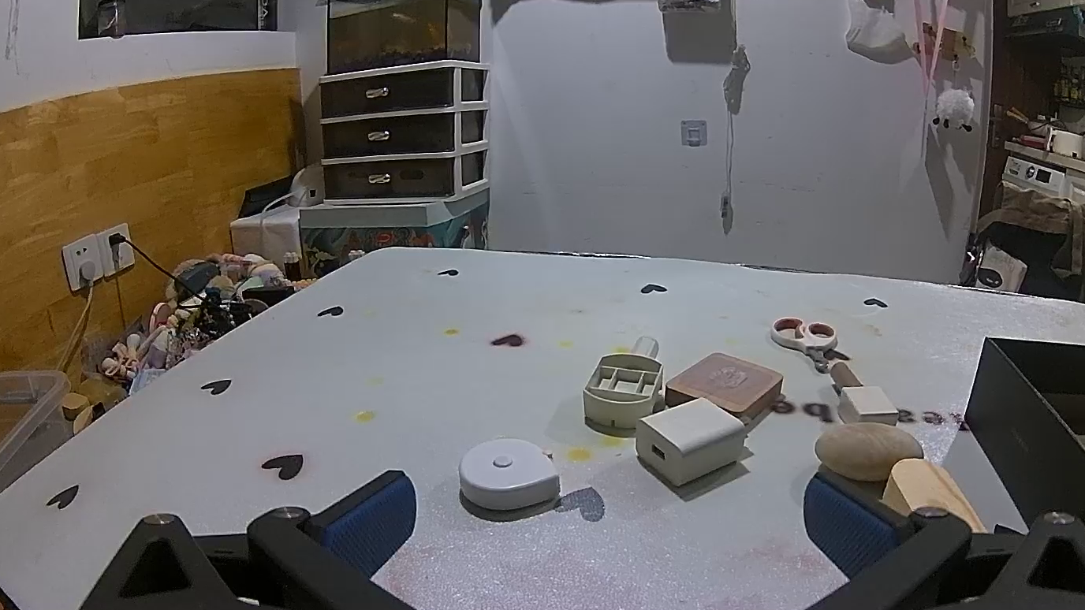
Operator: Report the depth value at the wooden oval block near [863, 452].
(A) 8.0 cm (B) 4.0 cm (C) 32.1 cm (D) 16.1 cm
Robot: C
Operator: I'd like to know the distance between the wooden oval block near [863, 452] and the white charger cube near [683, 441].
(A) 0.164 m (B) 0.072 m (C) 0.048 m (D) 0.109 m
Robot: D
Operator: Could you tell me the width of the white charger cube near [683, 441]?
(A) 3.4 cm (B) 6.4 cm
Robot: B
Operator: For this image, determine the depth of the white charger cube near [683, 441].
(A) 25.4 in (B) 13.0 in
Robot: B
